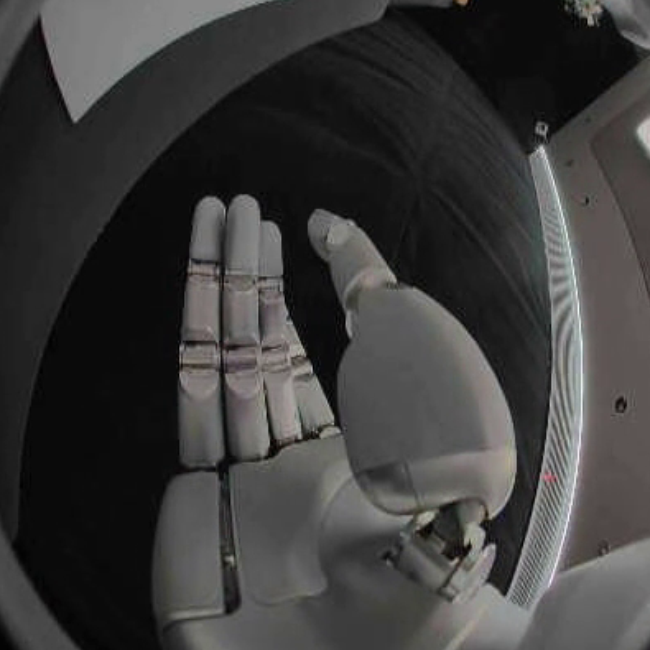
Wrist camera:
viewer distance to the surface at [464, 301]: 31.5 in.
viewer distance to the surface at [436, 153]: 36.9 in.
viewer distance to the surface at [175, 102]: 6.4 in.
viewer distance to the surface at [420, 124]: 37.2 in.
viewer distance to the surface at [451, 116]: 43.5 in.
